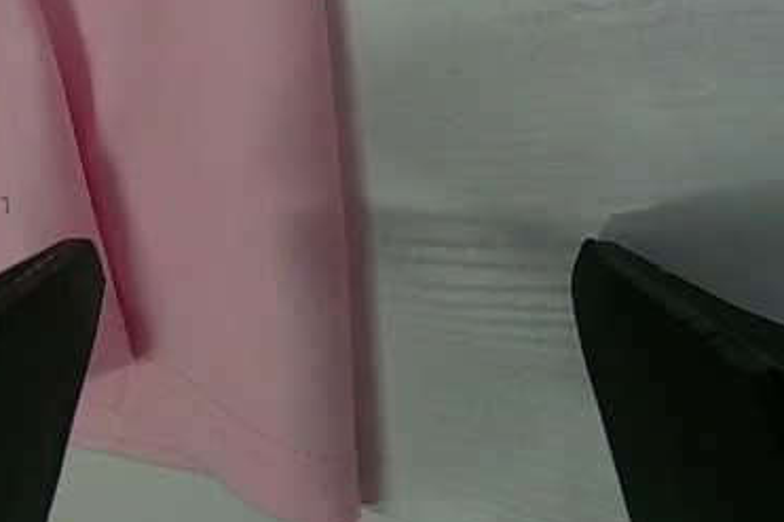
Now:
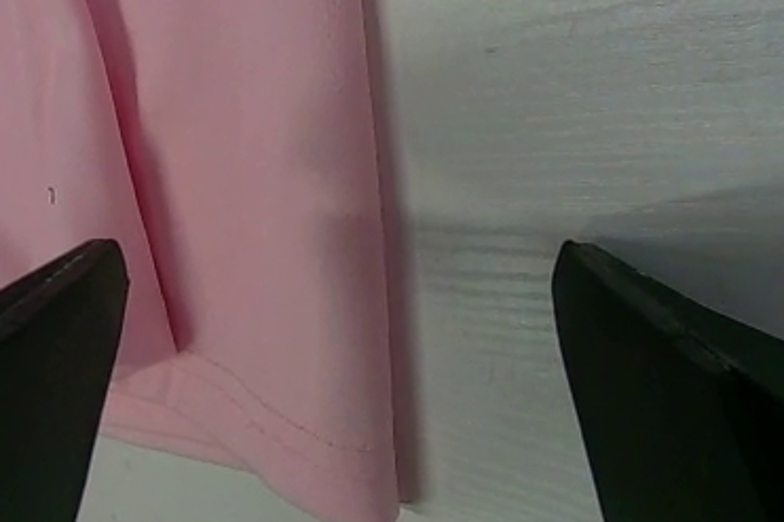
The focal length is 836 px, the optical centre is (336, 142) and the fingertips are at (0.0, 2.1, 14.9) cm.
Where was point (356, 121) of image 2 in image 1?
[320, 135]
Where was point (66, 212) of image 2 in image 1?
[21, 220]
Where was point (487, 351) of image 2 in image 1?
[448, 358]
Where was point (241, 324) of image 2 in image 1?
[202, 331]
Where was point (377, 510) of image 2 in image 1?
[339, 513]
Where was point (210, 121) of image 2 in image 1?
[170, 132]
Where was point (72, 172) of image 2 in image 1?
[27, 180]
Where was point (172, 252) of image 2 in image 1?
[129, 260]
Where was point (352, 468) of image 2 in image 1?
[315, 473]
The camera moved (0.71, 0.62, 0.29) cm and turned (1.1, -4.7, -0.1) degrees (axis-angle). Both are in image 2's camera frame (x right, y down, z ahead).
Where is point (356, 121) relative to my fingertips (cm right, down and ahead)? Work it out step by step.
Match in image 1: (320, 135)
Lens distortion: small
Corrected for the turn = (320, 135) rotated by (-1.1, 4.7, 0.1) degrees = (389, 151)
Disparity in x = 389 - 356 = 33 px
Pixels from centre = 389 - 336 = 53 px
Depth = (focal length * move right - pixels from centre * move ahead) / disparity = (836 * 0.71 - 53 * 0.29) / 33 = (593.56 - 15.37) / 33 = 578.19 / 33 = 17.5 cm
Right of the camera = (x - centre x) * depth / focal length = (356 - 336) * 17.5 / 836 = 0.4 cm
Down from the camera = (y - centre y) * depth / focal length = (121 - 142) * 17.5 / 836 = -0.4 cm
Offset = (right, down, depth) - fingertips = (0.4, -0.4, 17.5) - (0.0, 2.1, 14.9) = (0.4, -2.5, 2.6) cm
Between the fingers? no
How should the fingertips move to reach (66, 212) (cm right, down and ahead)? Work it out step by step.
Match in image 1: (21, 220)
Lens distortion: small
Corrected for the turn = (21, 220) rotated by (-1.1, 4.7, 0.1) degrees = (96, 233)
Disparity in x = 96 - 66 = 30 px
Pixels from centre = 96 - 336 = -240 px
Depth = (focal length * move right - pixels from centre * move ahead) / disparity = (836 * 0.71 - (-240) * 0.29) / 30 = (593.56 - (-69.6)) / 30 = 663.16 / 30 = 22.1 cm
Right of the camera = (x - centre x) * depth / focal length = (66 - 336) * 22.1 / 836 = -7.1 cm
Down from the camera = (y - centre y) * depth / focal length = (212 - 142) * 22.1 / 836 = 1.9 cm
Offset = (right, down, depth) - fingertips = (-7.1, 1.9, 22.1) - (0.0, 2.1, 14.9) = (-7.1, -0.2, 7.2) cm
Between the fingers? no
